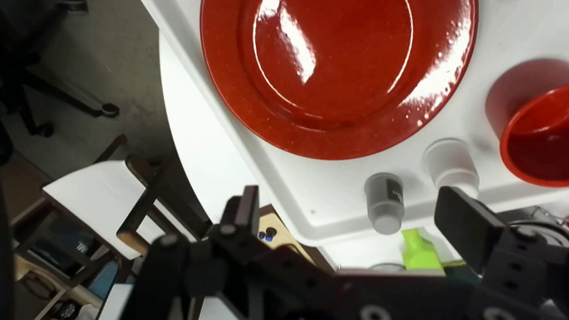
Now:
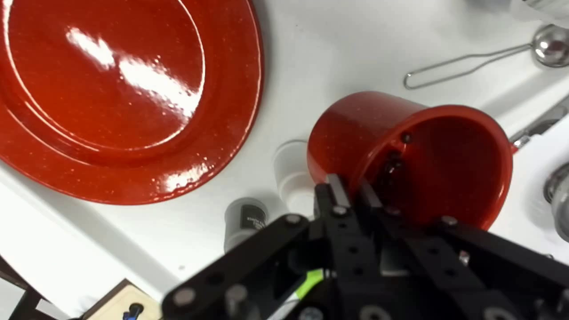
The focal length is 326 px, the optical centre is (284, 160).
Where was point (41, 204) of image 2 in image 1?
[237, 138]
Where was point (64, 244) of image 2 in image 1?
[230, 169]
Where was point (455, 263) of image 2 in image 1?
on the gripper
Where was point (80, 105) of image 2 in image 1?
[291, 71]
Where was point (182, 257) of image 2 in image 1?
[317, 204]
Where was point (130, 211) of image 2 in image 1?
[293, 159]
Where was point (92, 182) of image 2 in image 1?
[279, 131]
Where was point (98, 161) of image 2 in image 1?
[288, 116]
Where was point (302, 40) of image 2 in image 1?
[501, 58]
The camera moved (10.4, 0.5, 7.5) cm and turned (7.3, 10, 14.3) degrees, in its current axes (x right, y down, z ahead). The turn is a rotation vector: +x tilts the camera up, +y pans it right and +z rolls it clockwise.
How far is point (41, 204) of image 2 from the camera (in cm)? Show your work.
In image 1: (237, 138)
Lens distortion: small
With the camera's turn undone = (237, 138) rotated by (-7.3, -10, -14.3) degrees = (178, 199)
Disparity in x = 178 - 41 = 137 px
Pixels from centre = 178 - 284 = -106 px
Depth = (focal length * move right - pixels from centre * move ahead) / disparity = (326 * 10.4 - (-106) * 7.5) / 137 = (3390.4 - (-795)) / 137 = 4185.4 / 137 = 30.6 cm
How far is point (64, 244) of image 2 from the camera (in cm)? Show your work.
In image 1: (230, 169)
Lens distortion: small
With the camera's turn undone = (230, 169) rotated by (-7.3, -10, -14.3) degrees = (178, 233)
Disparity in x = 178 - 64 = 114 px
Pixels from centre = 178 - 284 = -106 px
Depth = (focal length * move right - pixels from centre * move ahead) / disparity = (326 * 10.4 - (-106) * 7.5) / 114 = (3390.4 - (-795)) / 114 = 4185.4 / 114 = 36.7 cm
